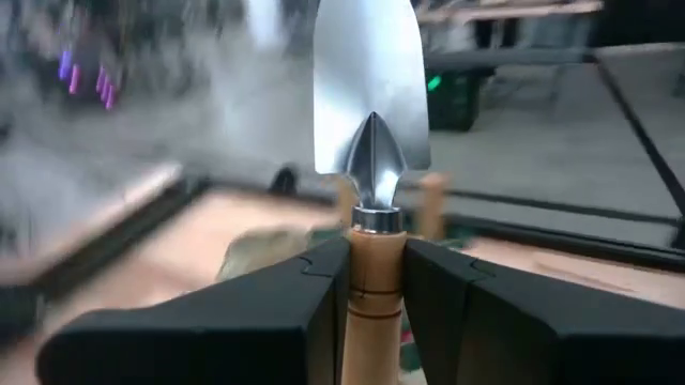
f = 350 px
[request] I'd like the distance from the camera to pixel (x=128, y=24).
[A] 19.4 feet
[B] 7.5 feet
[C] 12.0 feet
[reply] [C] 12.0 feet
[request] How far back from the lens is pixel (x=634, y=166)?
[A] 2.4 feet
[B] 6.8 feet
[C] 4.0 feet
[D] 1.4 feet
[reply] [B] 6.8 feet
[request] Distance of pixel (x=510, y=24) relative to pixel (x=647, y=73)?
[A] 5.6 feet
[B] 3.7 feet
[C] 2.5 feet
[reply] [A] 5.6 feet
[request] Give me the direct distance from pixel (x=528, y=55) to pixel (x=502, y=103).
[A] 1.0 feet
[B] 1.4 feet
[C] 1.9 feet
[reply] [C] 1.9 feet
